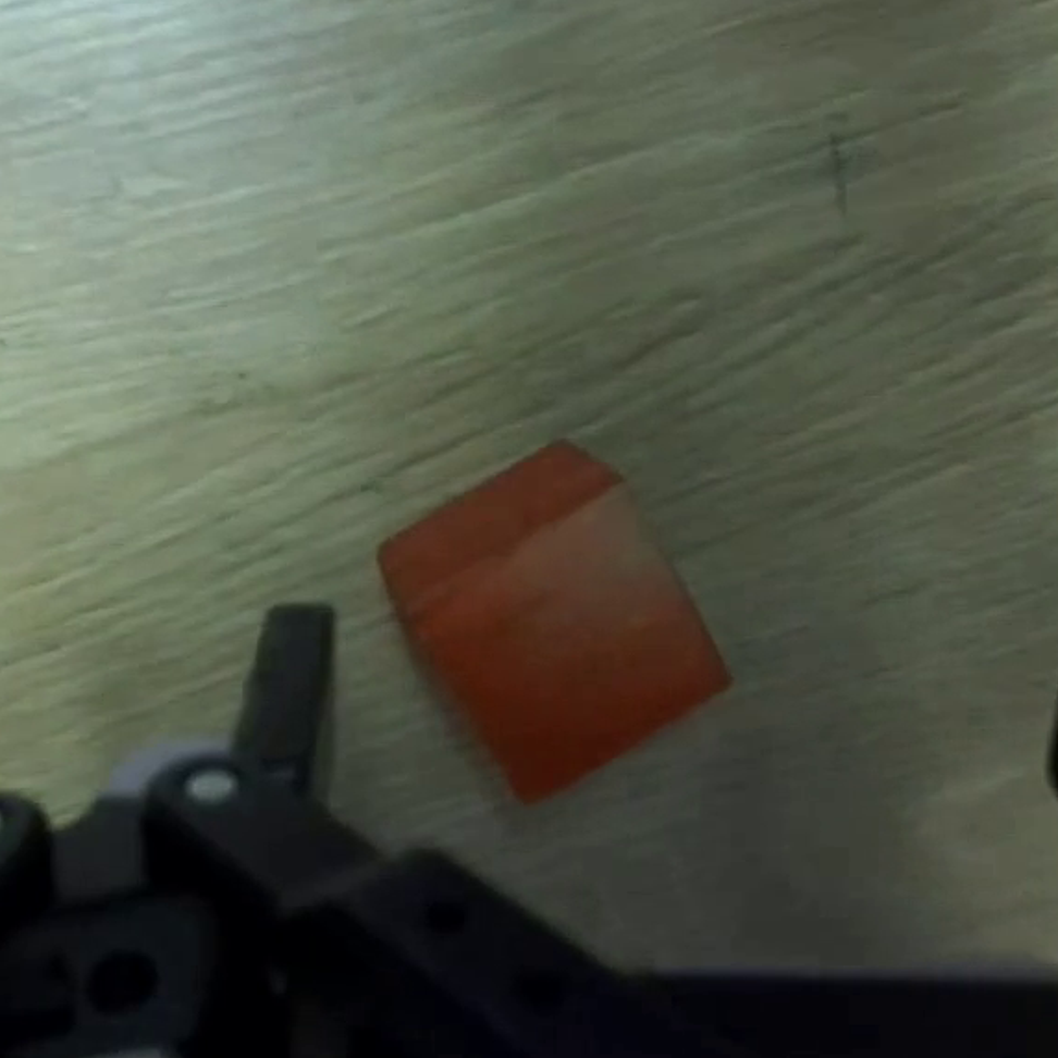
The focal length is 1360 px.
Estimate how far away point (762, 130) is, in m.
0.233
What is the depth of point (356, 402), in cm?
23.1
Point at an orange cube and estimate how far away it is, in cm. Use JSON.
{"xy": [561, 640], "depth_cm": 20.3}
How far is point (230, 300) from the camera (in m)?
0.224
